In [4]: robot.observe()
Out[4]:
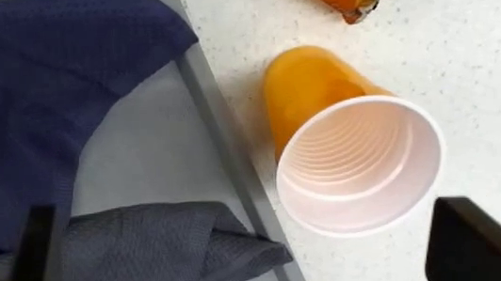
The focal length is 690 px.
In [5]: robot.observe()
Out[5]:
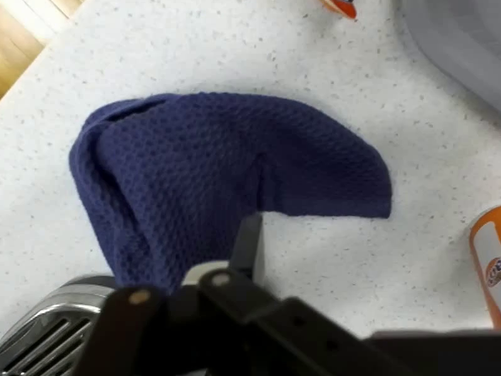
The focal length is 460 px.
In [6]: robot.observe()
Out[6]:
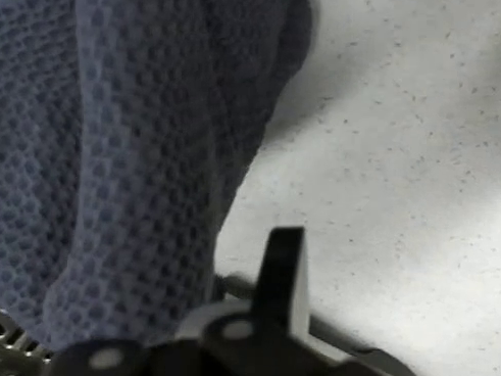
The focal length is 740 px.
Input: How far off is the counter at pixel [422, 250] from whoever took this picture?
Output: 0.416 m
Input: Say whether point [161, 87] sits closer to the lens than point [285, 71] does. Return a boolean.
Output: True
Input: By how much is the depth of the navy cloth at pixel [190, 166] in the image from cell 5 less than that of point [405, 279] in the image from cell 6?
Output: 0.189 m
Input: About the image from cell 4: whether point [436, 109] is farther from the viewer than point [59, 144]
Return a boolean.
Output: True
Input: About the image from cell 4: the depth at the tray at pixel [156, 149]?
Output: 0.495 m
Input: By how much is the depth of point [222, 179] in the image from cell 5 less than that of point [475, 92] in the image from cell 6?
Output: 0.077 m
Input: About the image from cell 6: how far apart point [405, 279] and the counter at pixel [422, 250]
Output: 0.028 m
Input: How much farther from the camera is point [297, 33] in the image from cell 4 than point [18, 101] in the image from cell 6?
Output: 0.221 m
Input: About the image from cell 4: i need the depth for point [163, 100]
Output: 0.477 m
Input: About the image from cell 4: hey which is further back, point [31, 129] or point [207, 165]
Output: Point [207, 165]
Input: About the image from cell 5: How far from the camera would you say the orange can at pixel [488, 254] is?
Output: 0.269 m
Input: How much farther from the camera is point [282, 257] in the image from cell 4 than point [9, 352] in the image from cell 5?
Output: 0.126 m
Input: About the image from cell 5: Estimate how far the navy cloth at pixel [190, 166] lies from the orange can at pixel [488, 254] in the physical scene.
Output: 0.185 m
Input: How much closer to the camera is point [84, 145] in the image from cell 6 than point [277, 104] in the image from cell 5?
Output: 0.052 m
